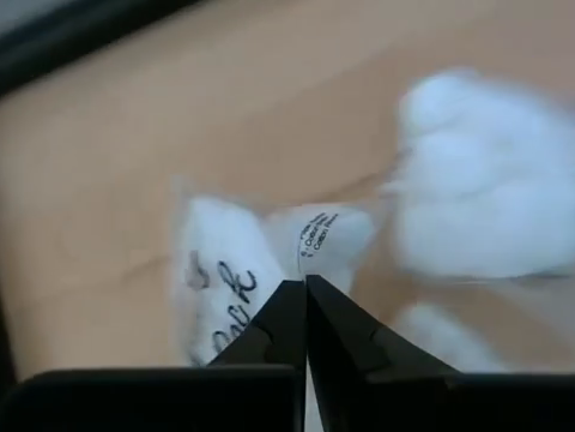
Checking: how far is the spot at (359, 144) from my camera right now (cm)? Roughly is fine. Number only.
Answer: 18
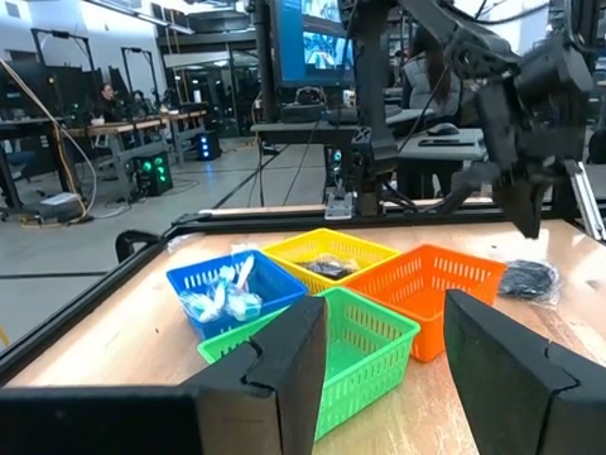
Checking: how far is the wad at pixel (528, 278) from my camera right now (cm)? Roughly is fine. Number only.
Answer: 49
